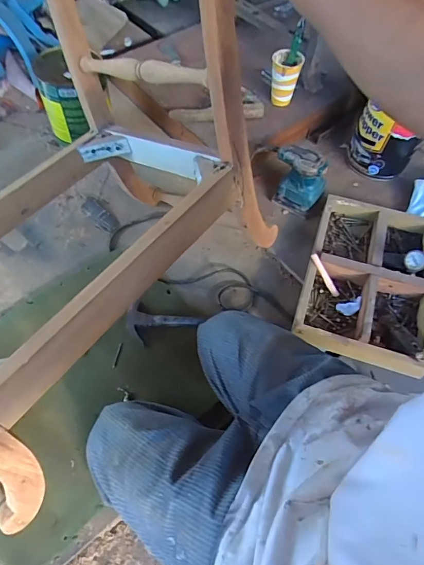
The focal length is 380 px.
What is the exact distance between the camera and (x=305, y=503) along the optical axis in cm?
40.3

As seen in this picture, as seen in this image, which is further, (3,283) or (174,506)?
(3,283)

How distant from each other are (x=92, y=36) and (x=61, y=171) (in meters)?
0.868

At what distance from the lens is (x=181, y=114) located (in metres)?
0.997

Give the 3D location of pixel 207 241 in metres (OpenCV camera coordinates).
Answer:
(-0.010, -0.099, 0.918)

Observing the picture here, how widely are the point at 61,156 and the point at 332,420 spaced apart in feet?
2.103

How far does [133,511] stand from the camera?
19.70 inches

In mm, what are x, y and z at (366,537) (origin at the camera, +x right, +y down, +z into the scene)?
(111, 183, 276)

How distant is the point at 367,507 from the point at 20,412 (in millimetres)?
367

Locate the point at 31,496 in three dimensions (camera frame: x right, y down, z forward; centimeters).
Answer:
(-23.8, 28.2, 50.7)

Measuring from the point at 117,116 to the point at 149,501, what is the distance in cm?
108.4

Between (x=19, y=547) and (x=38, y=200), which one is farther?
(x=38, y=200)

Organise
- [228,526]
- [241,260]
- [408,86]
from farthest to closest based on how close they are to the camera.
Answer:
[241,260] > [228,526] > [408,86]

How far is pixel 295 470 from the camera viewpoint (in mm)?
459

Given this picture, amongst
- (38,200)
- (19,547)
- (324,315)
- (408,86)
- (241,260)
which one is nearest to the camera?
(408,86)

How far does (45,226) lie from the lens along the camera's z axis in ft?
3.049

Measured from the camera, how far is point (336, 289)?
2.688 feet

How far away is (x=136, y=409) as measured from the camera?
2.004 feet

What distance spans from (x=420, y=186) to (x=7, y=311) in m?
1.033

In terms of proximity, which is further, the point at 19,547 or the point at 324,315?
the point at 324,315

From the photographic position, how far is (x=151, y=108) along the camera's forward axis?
111.3 cm

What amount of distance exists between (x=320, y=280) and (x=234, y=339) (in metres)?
0.307

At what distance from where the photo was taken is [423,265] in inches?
30.89
